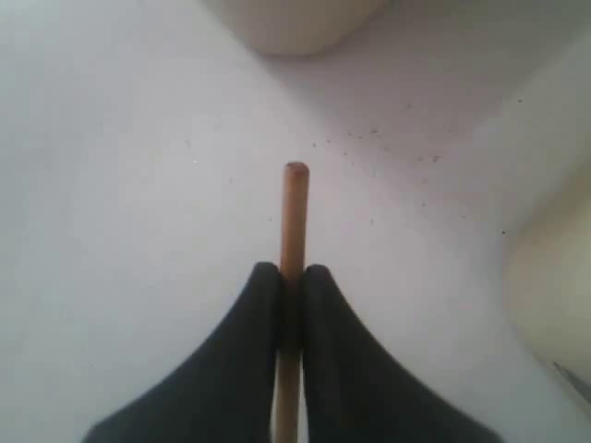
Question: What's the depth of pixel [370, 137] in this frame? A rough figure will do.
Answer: Its depth is about 0.25m.

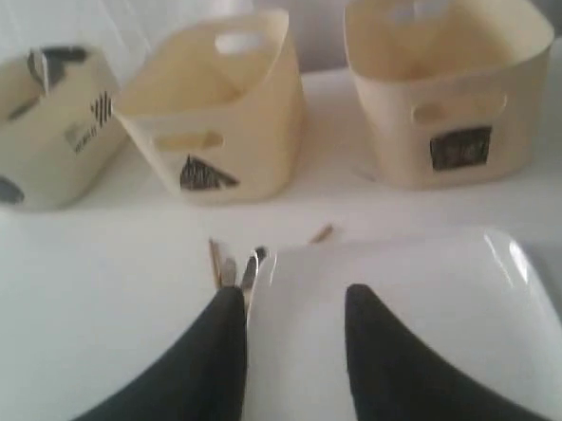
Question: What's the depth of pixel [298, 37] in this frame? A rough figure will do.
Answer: Its depth is about 0.75m.

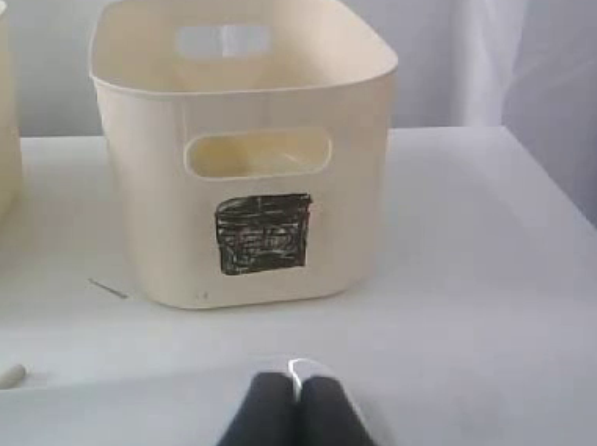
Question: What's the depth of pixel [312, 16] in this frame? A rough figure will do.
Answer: Its depth is about 0.60m.

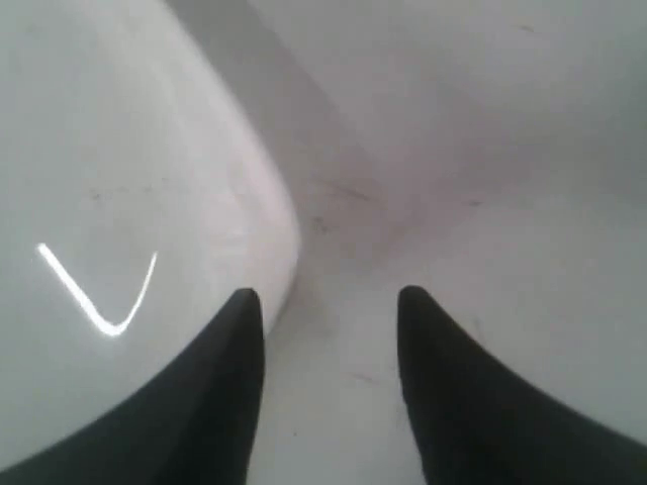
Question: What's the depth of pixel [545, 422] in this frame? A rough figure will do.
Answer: Its depth is about 0.07m.

